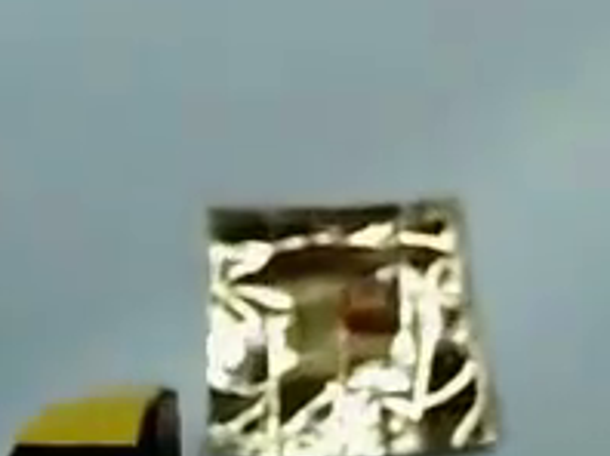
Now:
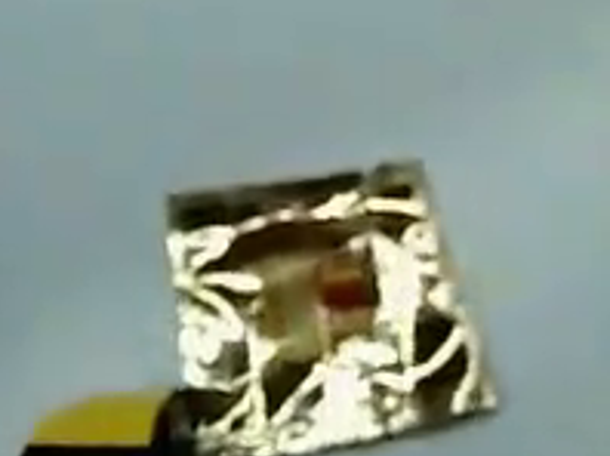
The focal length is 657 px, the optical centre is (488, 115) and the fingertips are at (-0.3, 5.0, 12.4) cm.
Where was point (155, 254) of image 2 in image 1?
[195, 262]
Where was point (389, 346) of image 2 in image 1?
[403, 374]
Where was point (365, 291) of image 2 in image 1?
[387, 319]
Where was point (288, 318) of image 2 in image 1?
[311, 336]
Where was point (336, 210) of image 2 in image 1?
[371, 239]
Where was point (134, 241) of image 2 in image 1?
[164, 263]
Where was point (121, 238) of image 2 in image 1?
[152, 260]
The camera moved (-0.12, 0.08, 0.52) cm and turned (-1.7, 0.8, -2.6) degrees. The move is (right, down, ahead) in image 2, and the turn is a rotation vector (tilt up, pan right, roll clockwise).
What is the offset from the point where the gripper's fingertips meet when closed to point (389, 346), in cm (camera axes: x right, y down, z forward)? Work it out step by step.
In image 1: (403, 374)
Lens distortion: too large to triangulate
Depth ≈ 13.0 cm
Right of the camera ≈ -2.1 cm
Down from the camera ≈ 4.8 cm
From the fingertips = (right, down, depth) − fingertips = (-2.1, 4.8, 13.0) − (-0.3, 5.0, 12.4) = (-1.8, -0.2, 0.6) cm
Would the fingertips close on that exact spot? maybe
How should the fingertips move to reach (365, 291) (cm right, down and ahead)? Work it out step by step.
In image 1: (387, 319)
Lens distortion: small
Without the rotation = (387, 319) rotated by (1.7, -0.8, 2.6) degrees = (370, 293)
Disparity in x = 370 − 365 = 5 px, too small to triangulate
Depth ≈ 13.6 cm
Right of the camera ≈ -2.7 cm
Down from the camera ≈ 3.8 cm
From the fingertips = (right, down, depth) − fingertips = (-2.7, 3.8, 13.6) − (-0.3, 5.0, 12.4) = (-2.4, -1.2, 1.2) cm
Would the fingertips close on that exact spot? maybe
